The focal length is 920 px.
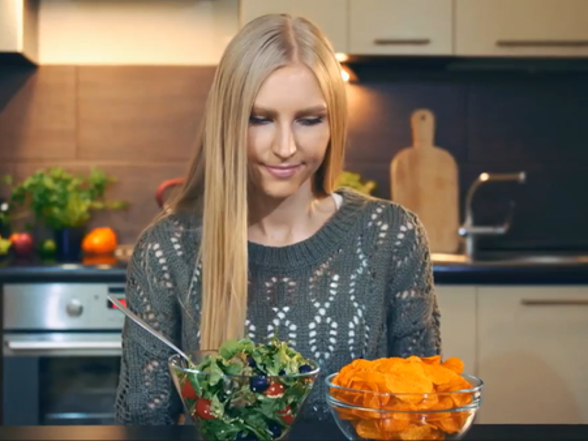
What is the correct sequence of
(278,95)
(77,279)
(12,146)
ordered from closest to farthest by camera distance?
(278,95), (77,279), (12,146)

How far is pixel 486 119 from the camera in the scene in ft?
9.87

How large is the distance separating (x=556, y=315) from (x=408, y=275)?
1.14 meters

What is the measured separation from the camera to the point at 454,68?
9.77 feet

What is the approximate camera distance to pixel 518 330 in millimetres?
2466

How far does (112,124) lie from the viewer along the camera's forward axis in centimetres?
295

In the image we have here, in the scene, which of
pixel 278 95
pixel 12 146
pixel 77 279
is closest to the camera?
pixel 278 95

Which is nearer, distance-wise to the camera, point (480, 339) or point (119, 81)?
point (480, 339)

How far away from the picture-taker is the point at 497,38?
8.77 feet

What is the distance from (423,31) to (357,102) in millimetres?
388

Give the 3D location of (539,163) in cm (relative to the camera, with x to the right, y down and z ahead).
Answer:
(81, -19, 303)

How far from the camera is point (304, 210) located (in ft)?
5.02

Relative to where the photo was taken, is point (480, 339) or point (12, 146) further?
point (12, 146)

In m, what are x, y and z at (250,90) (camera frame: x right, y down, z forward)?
(-0.06, -0.18, 1.26)

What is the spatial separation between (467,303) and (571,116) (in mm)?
917

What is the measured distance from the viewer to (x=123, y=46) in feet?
9.67

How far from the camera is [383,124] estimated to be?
2987 mm

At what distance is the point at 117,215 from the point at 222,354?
2114 mm

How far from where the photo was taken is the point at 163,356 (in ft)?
4.32

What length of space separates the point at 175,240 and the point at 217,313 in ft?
0.67

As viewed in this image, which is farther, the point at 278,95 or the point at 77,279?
the point at 77,279

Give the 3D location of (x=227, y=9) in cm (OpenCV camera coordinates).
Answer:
(-21, -67, 294)

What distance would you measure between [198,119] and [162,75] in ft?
0.60
